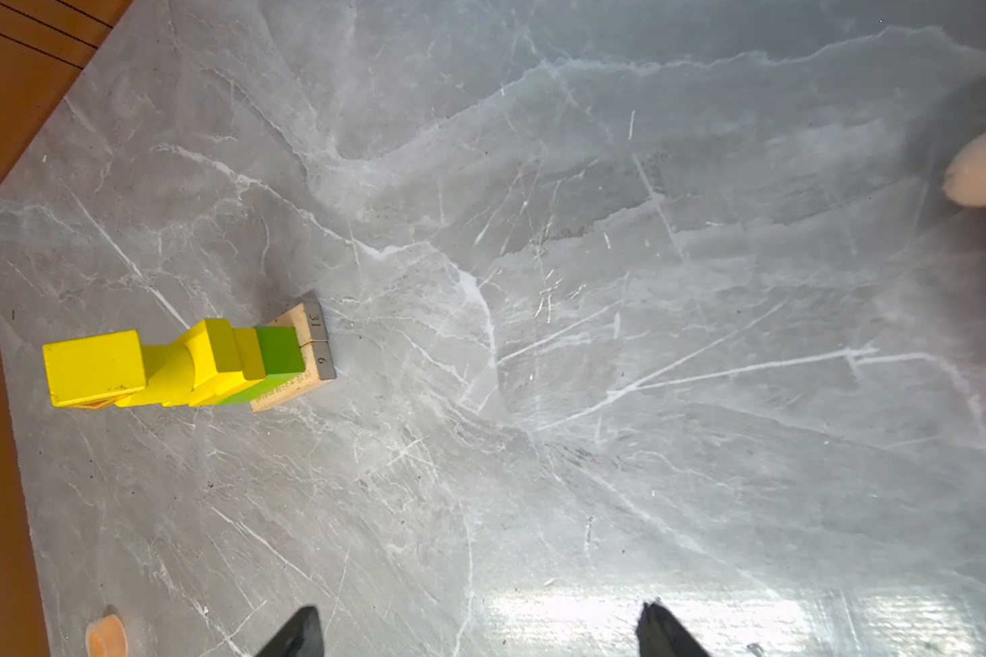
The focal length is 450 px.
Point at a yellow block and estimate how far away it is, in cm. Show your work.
Position in the image: (94, 368)
Edge pixels: (90, 337), (100, 401)
Apparent size = √((100 - 90)² + (401 - 337)²) = 65 px
Physical size ≈ 2.9 cm
Distance from the camera = focal length × physical size / apparent size = 450 × 2.9 / 65 = 20.1 cm
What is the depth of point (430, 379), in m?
0.265
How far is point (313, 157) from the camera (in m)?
0.302
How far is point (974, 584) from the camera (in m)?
0.157
